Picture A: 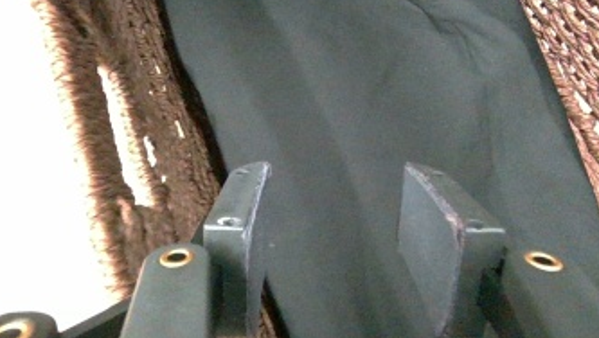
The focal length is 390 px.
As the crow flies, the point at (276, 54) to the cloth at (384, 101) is 3 in.
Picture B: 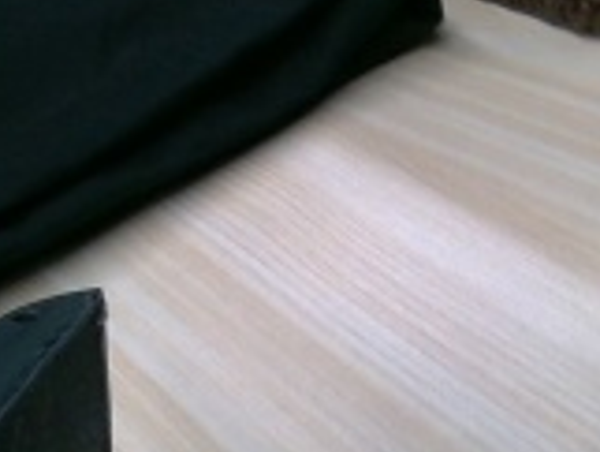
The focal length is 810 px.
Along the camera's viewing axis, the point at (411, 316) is 6 in out.
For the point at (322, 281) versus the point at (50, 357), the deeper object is the point at (322, 281).
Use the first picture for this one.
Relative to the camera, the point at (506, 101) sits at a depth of 8 in.
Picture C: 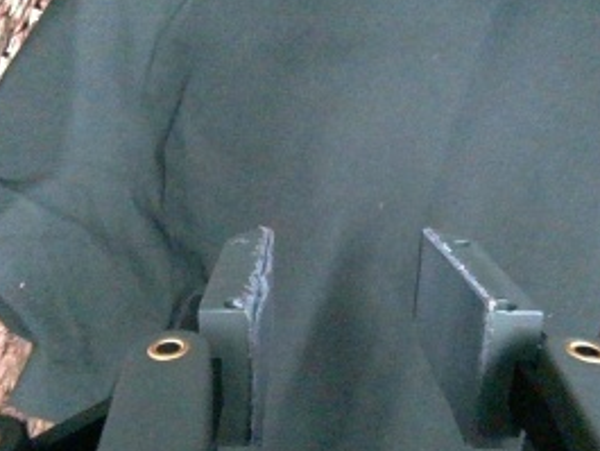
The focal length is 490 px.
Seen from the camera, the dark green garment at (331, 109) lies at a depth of 5 in.
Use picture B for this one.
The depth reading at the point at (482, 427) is 5 in.
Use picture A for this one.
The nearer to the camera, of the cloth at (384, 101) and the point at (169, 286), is the point at (169, 286).
